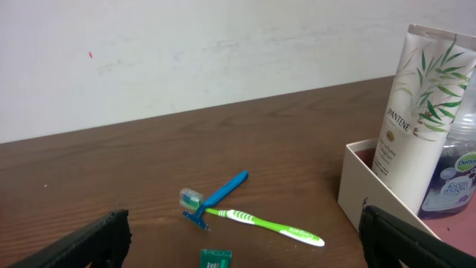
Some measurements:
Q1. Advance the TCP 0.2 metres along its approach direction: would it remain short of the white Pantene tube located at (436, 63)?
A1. no

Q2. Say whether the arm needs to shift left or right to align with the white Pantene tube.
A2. right

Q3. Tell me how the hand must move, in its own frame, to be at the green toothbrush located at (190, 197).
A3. left 0.065 metres / down 0.143 metres / forward 0.179 metres

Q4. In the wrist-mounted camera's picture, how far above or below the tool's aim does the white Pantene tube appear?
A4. up 0.042 metres

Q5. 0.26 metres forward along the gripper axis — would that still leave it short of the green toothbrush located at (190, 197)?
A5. no

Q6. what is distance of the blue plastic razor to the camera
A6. 0.362 metres

